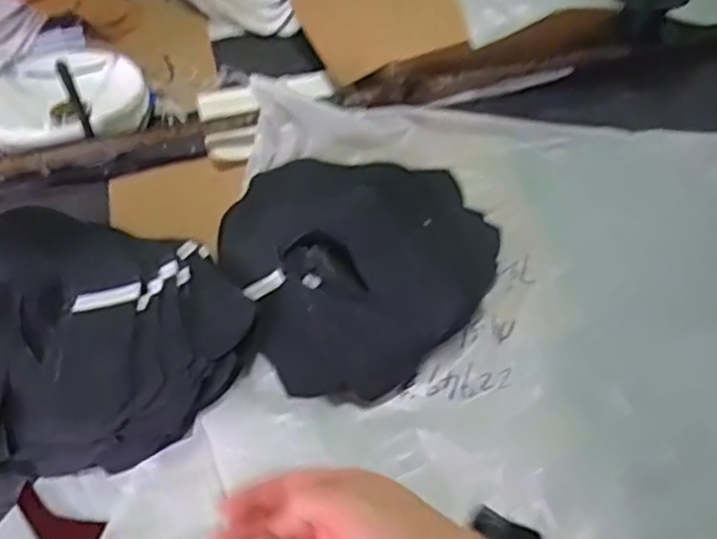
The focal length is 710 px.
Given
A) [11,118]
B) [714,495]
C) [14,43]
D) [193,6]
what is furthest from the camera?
[193,6]

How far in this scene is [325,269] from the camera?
2.268 ft

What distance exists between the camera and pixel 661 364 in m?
0.65

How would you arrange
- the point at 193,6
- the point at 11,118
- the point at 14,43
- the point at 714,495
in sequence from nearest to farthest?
the point at 714,495
the point at 11,118
the point at 14,43
the point at 193,6

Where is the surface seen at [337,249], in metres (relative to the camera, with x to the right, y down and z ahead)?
(-0.021, -0.020, 0.698)

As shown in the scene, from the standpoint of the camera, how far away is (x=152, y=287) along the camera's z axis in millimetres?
659

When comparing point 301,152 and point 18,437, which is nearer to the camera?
point 18,437

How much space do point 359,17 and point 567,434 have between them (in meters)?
0.56

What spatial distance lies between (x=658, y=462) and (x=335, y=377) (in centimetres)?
28.6

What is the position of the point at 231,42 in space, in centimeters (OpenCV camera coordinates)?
(-17.9, -31.9, 100.1)

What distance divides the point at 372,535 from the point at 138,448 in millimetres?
319

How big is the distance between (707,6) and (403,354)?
2.119 feet

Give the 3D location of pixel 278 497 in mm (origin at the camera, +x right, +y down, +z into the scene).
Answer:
(-44, 125, 391)

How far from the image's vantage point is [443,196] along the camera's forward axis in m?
0.78

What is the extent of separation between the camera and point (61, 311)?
65.0cm

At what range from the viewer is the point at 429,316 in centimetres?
64.6

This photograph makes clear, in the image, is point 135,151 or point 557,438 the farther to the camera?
point 135,151

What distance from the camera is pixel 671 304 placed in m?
0.68

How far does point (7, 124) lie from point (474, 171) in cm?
53.3

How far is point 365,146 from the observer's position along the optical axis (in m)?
0.82

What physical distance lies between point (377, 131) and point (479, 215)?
15.9 centimetres

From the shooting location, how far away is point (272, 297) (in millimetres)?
666

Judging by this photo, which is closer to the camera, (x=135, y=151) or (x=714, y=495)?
(x=714, y=495)
